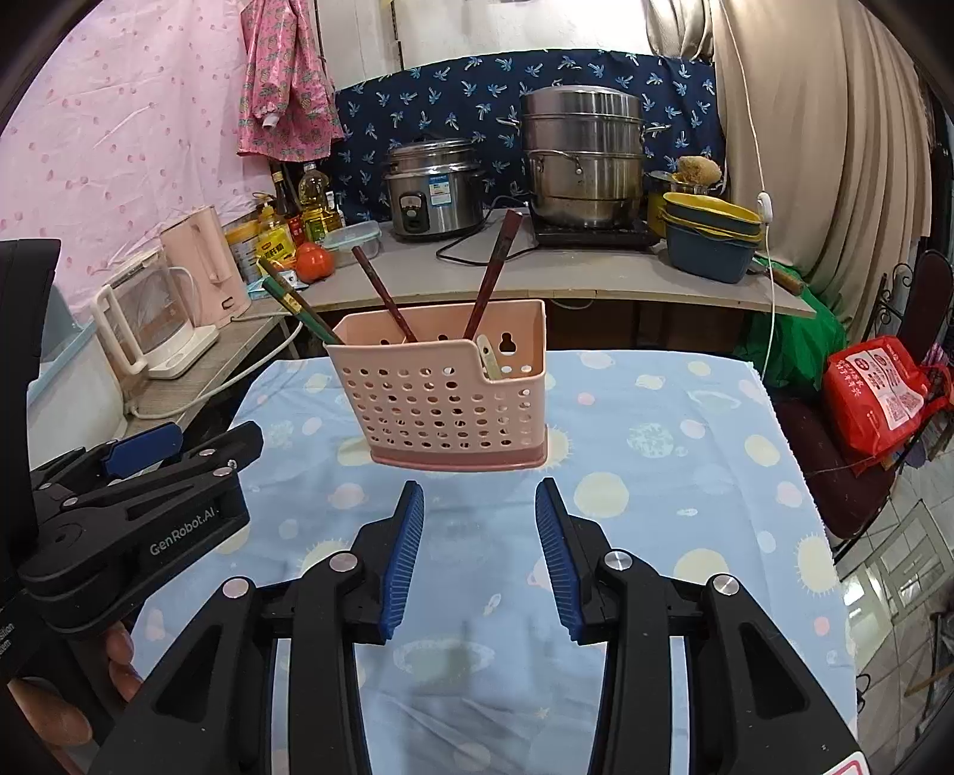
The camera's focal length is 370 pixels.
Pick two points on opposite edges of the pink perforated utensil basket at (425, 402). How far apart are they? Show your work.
Actual size ≈ 15.8 cm
Edge pixels: (434, 306), (442, 470)
Size in pixels = √((442 - 434)² + (470 - 306)²) = 164 px
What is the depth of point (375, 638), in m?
0.06
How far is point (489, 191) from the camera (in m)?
1.04
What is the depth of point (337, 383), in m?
0.50
